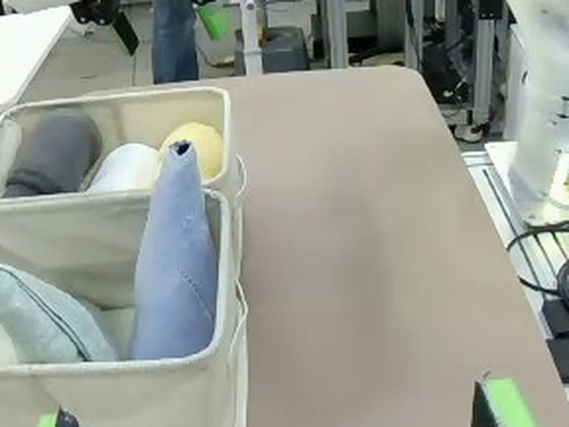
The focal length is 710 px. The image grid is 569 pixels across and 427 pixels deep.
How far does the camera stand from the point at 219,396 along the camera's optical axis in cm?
51.6

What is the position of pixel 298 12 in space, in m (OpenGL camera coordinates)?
(0.087, 1.075, -3.734)

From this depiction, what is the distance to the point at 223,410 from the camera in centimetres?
53.0

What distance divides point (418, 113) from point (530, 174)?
21.3cm

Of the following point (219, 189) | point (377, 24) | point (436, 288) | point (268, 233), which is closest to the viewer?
point (219, 189)

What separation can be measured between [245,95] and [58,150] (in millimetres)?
431

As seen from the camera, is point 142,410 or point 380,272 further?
point 380,272

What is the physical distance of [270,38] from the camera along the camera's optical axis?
3.238 metres

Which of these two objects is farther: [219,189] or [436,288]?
[436,288]

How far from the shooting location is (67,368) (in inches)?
18.69

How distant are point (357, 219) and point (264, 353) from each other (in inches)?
9.08

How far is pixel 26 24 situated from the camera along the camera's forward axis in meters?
1.595

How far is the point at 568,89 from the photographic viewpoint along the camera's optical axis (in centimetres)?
98.1

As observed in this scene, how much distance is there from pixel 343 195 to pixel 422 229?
0.114m

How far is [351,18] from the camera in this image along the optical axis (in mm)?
3339

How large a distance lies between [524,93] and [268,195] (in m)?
0.455

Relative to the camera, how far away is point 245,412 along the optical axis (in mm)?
601

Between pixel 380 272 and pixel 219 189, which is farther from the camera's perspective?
pixel 380 272

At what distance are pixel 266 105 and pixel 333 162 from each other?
19.9cm

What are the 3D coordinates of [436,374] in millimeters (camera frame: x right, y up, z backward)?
(141, -147, -635)

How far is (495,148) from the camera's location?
1213 millimetres

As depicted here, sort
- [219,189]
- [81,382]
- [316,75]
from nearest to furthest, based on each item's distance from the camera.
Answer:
[81,382] < [219,189] < [316,75]

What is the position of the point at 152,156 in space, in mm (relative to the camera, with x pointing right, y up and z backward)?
(-159, 70, -855)
